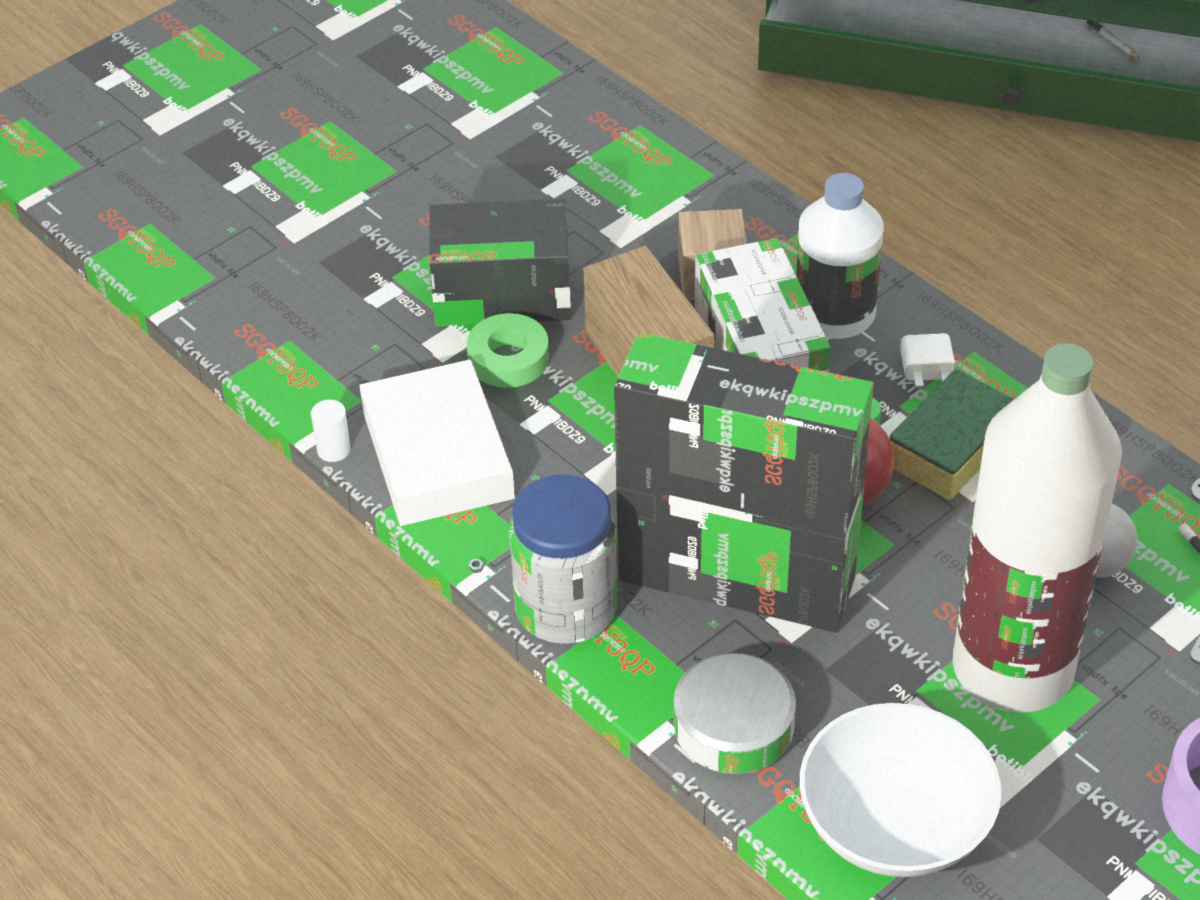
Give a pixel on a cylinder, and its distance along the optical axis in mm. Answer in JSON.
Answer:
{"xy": [330, 430], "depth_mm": 1819}

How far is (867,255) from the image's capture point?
1.866 m

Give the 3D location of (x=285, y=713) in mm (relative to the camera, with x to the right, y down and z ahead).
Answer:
(-356, 298, 2664)

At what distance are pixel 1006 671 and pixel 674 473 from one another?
26.9 centimetres

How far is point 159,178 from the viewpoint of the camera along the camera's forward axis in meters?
2.078

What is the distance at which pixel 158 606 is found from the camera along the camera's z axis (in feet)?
9.096

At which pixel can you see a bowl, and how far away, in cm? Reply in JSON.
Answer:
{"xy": [900, 789], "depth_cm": 162.3}

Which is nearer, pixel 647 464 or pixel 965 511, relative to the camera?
pixel 647 464

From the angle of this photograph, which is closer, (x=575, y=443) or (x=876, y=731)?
(x=876, y=731)

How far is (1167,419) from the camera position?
294.3cm

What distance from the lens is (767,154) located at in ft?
10.823

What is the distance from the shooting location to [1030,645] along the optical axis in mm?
1613

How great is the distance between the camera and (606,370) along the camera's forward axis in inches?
75.08

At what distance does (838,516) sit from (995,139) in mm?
1795

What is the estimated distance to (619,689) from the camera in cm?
169.1

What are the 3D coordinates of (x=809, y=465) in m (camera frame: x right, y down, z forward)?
(0.142, 0.011, 1.599)

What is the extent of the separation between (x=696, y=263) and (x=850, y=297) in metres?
0.127

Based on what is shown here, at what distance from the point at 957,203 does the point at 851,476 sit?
1.695m

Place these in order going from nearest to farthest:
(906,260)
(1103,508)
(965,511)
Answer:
(1103,508) < (965,511) < (906,260)
